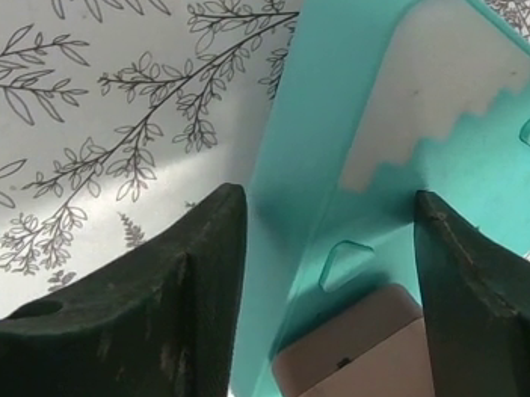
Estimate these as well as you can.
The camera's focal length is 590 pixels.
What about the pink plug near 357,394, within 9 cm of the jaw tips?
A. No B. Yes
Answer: B
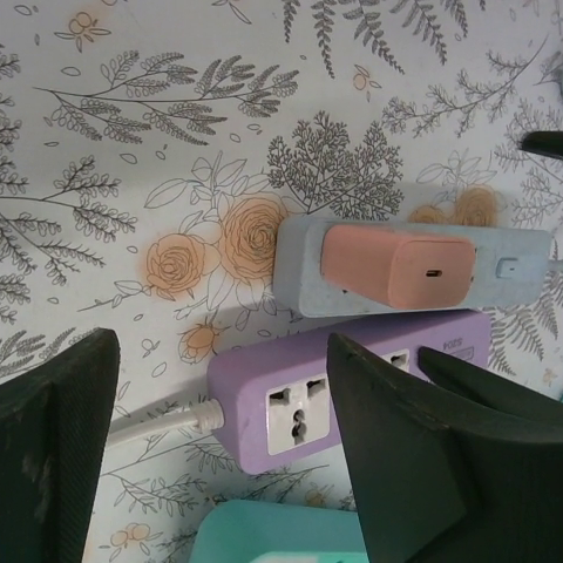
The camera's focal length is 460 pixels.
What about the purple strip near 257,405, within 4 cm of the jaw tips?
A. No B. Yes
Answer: A
